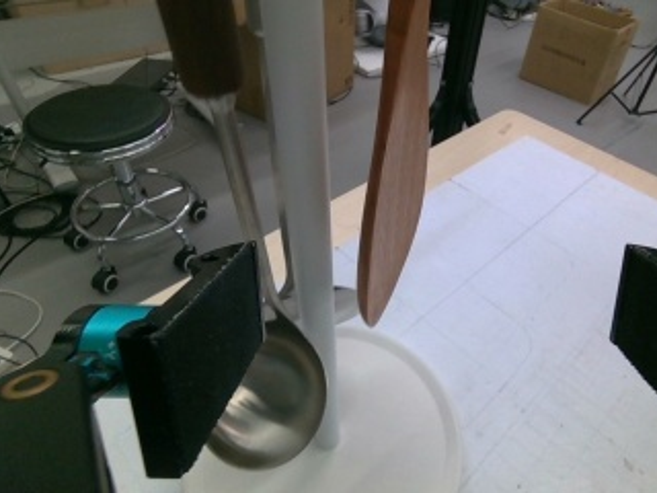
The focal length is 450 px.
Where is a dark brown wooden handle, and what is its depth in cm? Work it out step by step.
Location: (204, 46)
Edge pixels: (172, 50), (237, 41)
Span in pixels = √((237 − 172)² + (50 − 41)²) = 66 px
True span ≈ 1.6 cm
Depth = focal length × true span / span in pixels = 450 × 1.6 / 66 = 10.9 cm
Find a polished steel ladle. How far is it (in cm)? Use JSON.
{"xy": [269, 397], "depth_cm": 21.7}
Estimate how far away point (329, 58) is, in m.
1.903
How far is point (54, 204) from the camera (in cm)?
140.5
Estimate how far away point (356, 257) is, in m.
0.495
